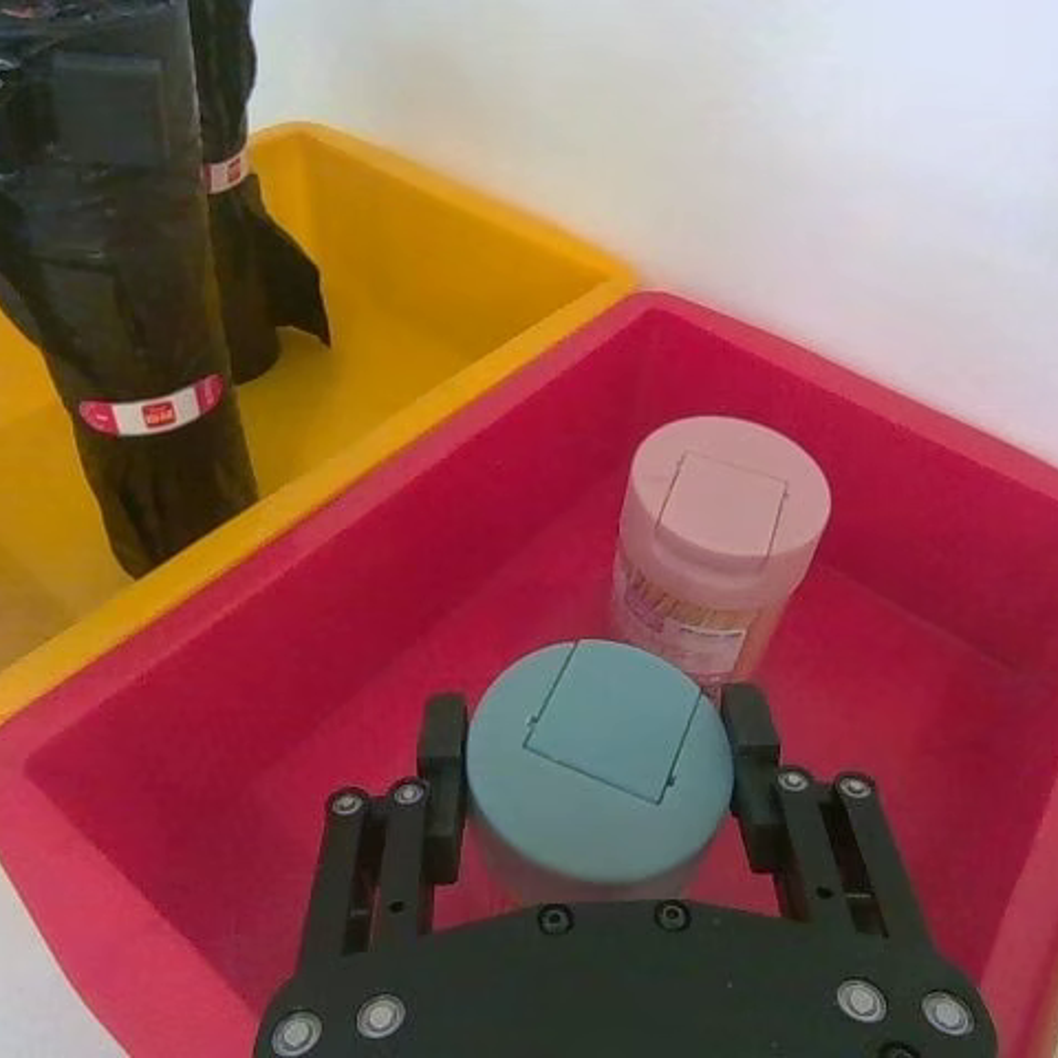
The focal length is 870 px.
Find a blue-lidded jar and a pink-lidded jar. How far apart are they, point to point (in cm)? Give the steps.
Blue-lidded jar: pixel (598, 761), depth ~ 15.0 cm
Pink-lidded jar: pixel (717, 541), depth ~ 20.0 cm
Gap in the image plane ~ 4.8 cm
Depth gap = 20.0 - 15.0 = 5.0 cm
Total distance = sqrt(gap in the image plane**2 + depth gap**2) = sqrt(4.8**2 + 5.0**2) = 6.9 cm
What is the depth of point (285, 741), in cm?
23.6
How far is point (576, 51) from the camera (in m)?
0.285
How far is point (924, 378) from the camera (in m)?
0.266
